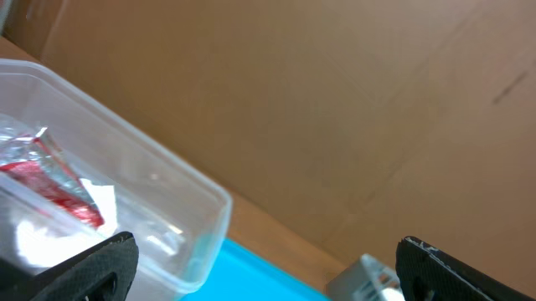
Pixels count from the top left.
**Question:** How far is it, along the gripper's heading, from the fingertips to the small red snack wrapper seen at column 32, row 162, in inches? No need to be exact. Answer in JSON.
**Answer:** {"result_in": 5}

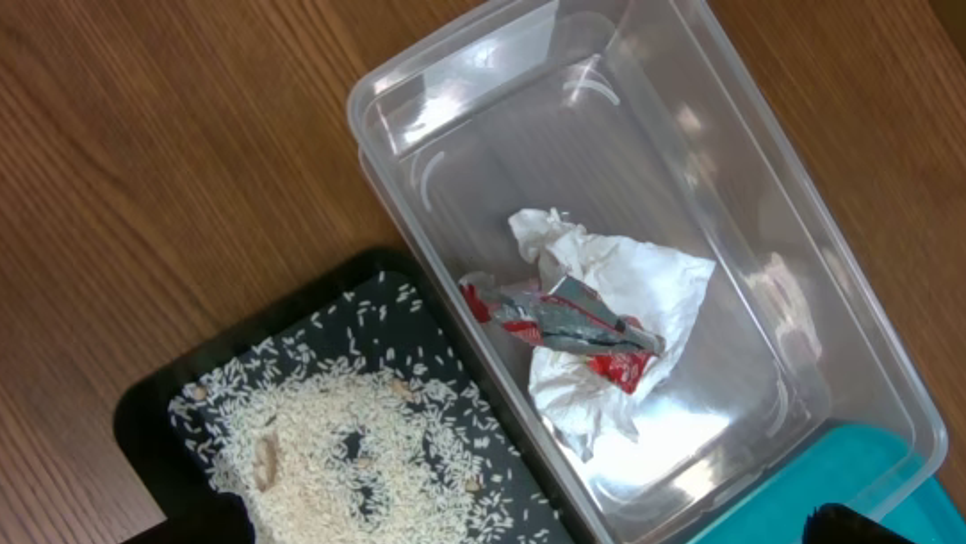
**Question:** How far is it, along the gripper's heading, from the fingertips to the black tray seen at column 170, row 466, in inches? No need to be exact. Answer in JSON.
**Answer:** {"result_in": 8}

